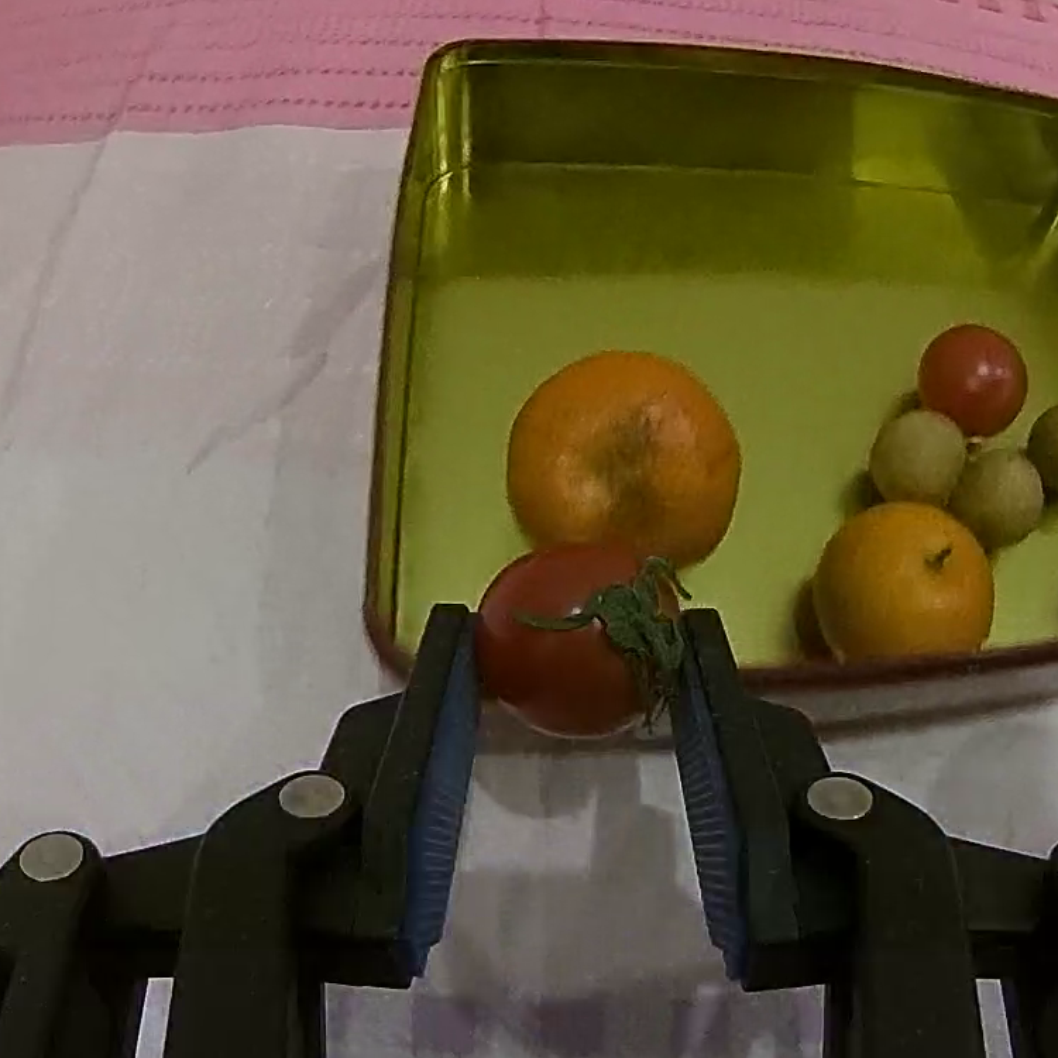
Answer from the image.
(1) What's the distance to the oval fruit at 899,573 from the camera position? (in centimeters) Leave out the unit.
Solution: 16.4
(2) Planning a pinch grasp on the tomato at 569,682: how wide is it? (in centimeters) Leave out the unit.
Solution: 2.6
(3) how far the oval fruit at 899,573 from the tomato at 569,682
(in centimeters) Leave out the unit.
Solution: 9.0
